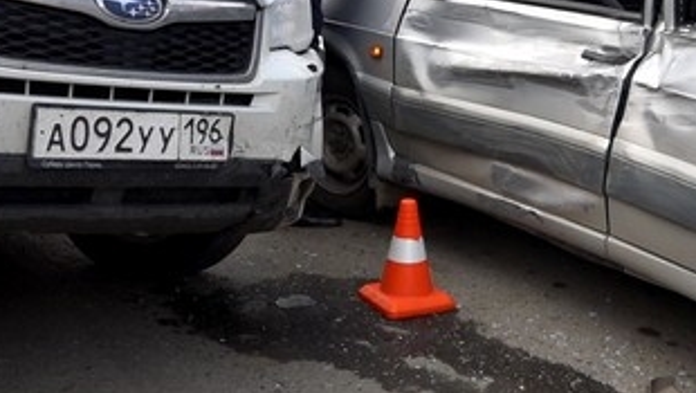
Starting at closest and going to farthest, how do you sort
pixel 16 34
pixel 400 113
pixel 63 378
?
pixel 16 34 → pixel 63 378 → pixel 400 113

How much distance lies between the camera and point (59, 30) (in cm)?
316

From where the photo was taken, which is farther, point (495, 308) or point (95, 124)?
point (495, 308)

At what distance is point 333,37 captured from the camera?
5.20 m

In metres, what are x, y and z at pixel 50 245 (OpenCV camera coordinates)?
(-1.10, 0.18, 4.91)

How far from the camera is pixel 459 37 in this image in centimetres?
453

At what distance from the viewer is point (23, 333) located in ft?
13.4

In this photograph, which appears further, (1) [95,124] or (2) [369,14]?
(2) [369,14]

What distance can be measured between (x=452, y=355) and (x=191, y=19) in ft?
4.44

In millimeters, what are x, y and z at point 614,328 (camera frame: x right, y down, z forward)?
(851, 421, 4261)

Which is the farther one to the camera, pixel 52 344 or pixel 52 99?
pixel 52 344

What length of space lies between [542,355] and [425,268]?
1.72 feet

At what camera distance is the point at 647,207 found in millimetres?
3732

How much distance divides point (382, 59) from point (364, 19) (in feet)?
0.77

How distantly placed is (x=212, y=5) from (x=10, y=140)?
66 centimetres

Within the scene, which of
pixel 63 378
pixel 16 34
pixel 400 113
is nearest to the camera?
pixel 16 34

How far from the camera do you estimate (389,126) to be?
192 inches

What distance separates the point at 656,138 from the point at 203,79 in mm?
1278

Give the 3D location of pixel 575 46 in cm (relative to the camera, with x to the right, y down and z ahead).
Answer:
(70, -46, 403)

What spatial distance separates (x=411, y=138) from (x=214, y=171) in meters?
1.42

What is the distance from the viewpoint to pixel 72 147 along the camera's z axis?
3.19m

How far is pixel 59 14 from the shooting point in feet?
10.4

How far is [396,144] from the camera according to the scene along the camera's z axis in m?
4.86
